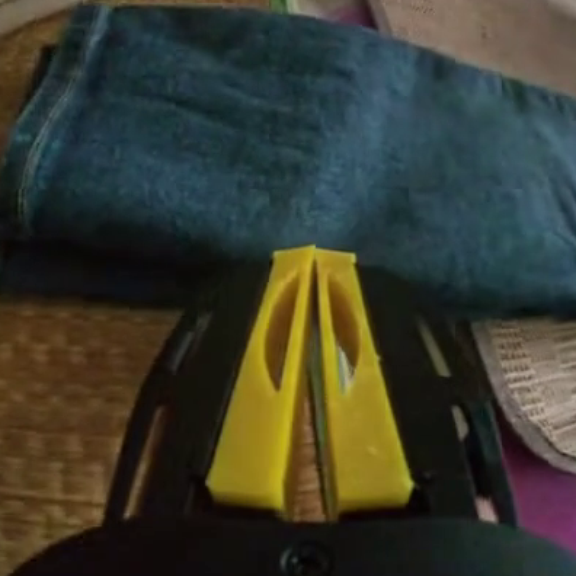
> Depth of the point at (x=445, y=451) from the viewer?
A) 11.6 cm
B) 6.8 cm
B)
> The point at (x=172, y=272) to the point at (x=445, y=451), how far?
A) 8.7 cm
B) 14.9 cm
B)
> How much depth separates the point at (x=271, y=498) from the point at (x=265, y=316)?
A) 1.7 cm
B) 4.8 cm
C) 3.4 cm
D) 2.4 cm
C)
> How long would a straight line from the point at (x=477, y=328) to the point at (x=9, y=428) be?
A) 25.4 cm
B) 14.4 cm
A)
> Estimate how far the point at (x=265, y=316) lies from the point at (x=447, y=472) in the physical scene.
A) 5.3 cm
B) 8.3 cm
A)
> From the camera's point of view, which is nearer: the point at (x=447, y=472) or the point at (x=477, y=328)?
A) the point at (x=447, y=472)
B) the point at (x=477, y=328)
A)
